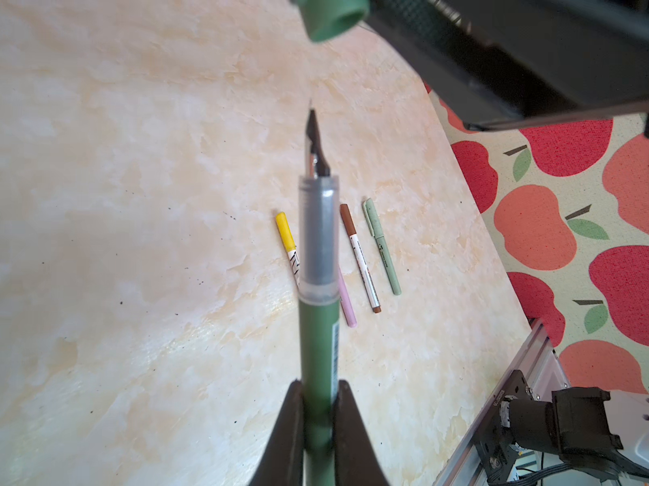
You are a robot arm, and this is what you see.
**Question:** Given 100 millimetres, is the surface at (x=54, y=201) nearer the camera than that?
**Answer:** Nope.

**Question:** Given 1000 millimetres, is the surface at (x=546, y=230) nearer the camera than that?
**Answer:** Yep.

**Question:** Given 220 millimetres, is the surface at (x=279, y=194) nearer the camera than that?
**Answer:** Nope.

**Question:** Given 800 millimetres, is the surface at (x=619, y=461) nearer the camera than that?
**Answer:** Yep.

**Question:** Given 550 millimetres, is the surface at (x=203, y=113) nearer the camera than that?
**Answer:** Yep.

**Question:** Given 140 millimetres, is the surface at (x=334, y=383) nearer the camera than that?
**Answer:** Yep.

